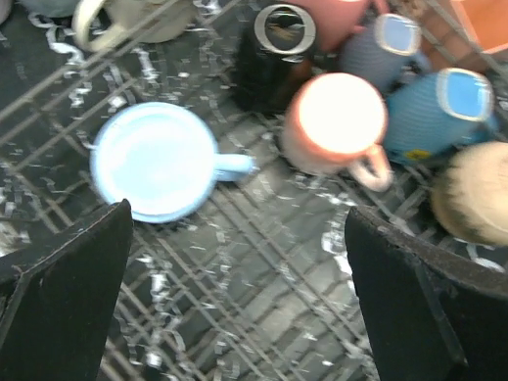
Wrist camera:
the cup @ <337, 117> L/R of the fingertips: right
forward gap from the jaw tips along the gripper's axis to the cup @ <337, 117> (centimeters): 17
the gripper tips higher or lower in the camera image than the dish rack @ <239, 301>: higher
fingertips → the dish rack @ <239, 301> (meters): 0.28
